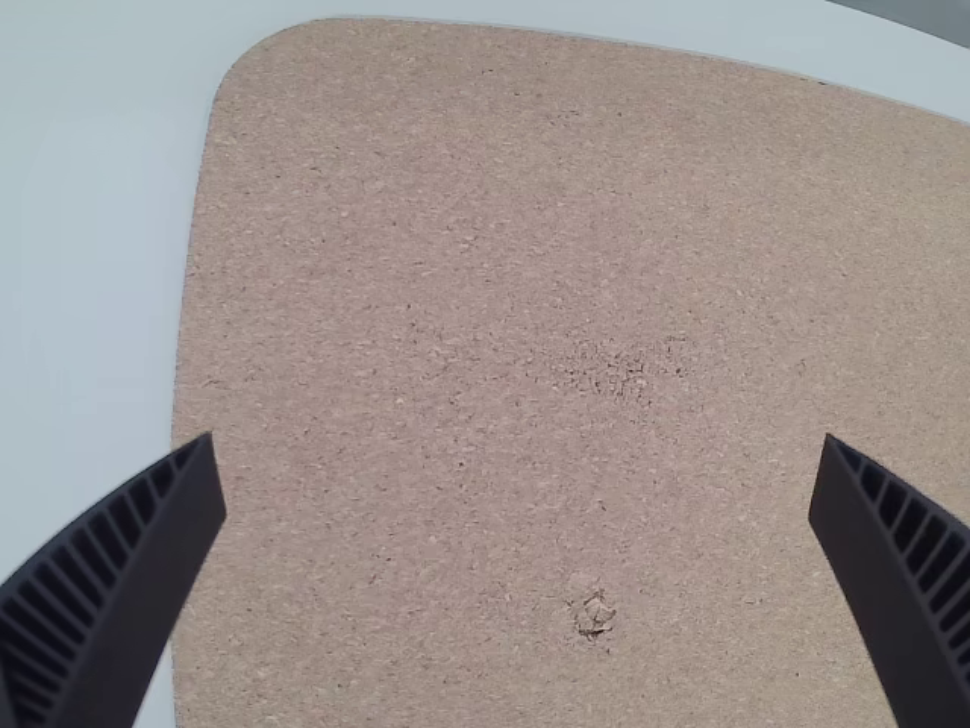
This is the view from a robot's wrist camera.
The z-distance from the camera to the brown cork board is 0.24 m.
